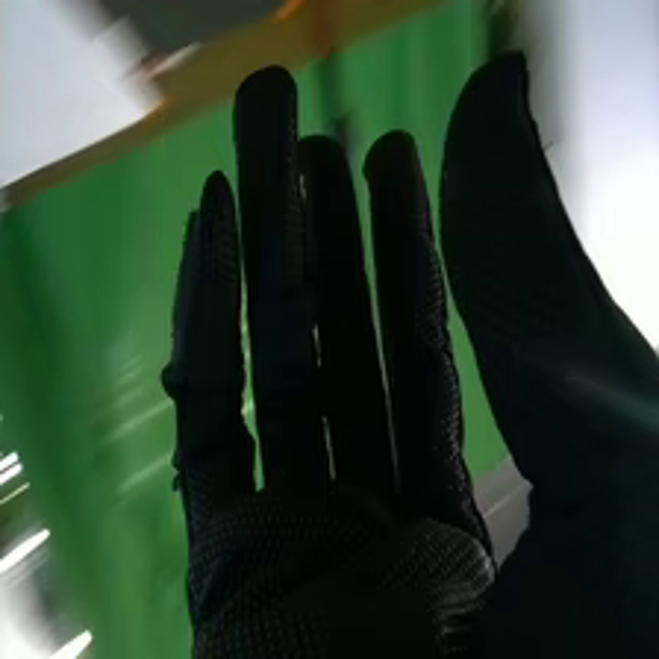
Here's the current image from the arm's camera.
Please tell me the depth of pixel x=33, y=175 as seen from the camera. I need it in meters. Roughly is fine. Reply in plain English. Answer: I'd say 0.31 m.
